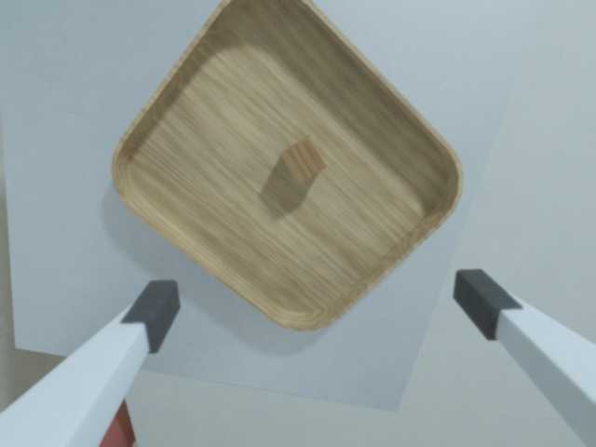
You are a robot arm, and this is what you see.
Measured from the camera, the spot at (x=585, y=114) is 27.0 centimeters away.
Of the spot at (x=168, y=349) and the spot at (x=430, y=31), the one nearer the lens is the spot at (x=430, y=31).
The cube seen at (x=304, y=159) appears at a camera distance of 25.7 centimeters.
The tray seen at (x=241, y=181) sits 28.6 centimeters from the camera.
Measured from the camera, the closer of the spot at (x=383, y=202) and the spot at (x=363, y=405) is the spot at (x=383, y=202).
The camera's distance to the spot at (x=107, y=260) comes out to 31.2 centimeters.
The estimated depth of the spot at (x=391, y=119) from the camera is 27.0 centimeters.
